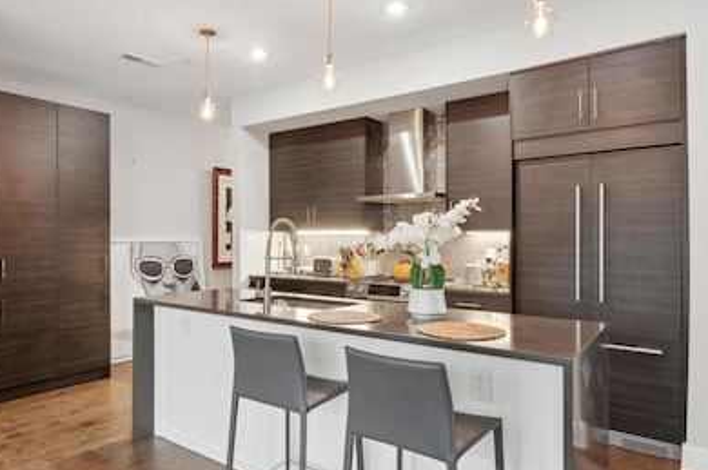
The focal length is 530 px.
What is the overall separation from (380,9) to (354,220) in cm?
215

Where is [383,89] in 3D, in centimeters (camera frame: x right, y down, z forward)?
(23, -121, 444)

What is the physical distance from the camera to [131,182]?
5631mm

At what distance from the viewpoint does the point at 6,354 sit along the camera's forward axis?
4063 mm

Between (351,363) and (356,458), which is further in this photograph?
(356,458)

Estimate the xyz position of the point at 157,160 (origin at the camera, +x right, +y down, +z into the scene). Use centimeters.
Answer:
(-229, -86, 591)

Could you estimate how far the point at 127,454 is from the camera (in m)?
3.09

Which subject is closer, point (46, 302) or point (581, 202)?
point (581, 202)

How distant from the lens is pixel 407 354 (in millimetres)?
2256

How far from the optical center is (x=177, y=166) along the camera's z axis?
6.15 m

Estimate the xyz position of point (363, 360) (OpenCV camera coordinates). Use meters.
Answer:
(0.03, 0.43, 1.83)

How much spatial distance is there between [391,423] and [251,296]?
183cm

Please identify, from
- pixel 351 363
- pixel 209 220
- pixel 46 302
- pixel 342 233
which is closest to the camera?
pixel 351 363

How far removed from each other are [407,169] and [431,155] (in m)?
0.40

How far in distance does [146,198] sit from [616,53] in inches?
184

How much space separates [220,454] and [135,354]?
92 centimetres

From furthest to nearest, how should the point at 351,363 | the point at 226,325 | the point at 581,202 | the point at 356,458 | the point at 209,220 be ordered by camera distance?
the point at 209,220 → the point at 581,202 → the point at 226,325 → the point at 356,458 → the point at 351,363

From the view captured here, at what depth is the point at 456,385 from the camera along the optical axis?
2.14 meters

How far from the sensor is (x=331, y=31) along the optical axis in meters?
3.79

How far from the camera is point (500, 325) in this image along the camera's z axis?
2.36 m

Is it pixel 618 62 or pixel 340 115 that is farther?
pixel 340 115

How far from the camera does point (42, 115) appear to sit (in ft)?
14.3

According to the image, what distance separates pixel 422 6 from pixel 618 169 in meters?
1.60
